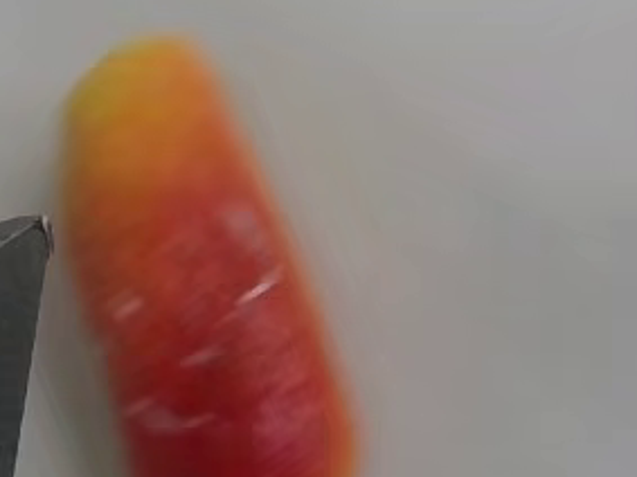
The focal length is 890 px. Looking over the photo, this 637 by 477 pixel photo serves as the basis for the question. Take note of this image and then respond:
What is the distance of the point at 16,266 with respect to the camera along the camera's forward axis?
88 millimetres

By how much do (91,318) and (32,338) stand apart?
81 millimetres

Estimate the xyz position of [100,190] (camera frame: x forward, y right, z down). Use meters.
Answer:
(0.177, -0.044, -0.010)

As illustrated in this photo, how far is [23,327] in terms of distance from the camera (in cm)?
8.9

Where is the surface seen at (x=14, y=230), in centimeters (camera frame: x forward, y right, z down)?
(9.0, -3.1, -0.1)

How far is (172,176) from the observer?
17.5 cm

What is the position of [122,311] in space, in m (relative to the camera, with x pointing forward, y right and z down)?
(0.165, -0.036, 0.013)

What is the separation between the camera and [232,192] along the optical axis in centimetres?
17.7

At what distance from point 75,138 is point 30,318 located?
0.103 meters

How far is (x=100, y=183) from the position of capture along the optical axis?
17.7cm

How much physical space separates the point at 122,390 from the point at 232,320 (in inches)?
0.94

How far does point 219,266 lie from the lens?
16.6 centimetres

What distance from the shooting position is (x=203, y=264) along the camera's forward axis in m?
0.166

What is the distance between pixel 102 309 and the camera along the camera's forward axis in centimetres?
16.8

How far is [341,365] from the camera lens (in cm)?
17.4
